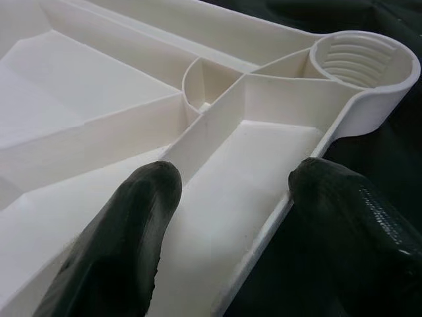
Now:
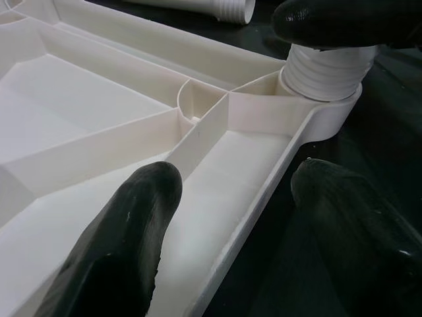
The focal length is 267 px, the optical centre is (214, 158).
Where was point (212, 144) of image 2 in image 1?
[223, 136]
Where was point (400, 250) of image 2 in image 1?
on the gripper
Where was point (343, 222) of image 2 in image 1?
on the gripper
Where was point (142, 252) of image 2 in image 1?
on the gripper
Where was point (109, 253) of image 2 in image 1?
on the gripper
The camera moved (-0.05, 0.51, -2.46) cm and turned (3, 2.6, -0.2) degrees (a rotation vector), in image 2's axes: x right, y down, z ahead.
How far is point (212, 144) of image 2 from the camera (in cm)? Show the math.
Same point in image 1: (223, 136)
Lens distortion: small
Without the rotation = (223, 136) rotated by (-3, -2.6, 0.2) degrees = (211, 150)
Shift in y = 150 - 144 = 6 px, too small to triangulate
Estimated depth ≈ 18.2 cm
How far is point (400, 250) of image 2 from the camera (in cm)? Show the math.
Same point in image 1: it moves with the camera, so can't triangulate
Estimated depth ≈ 5.5 cm
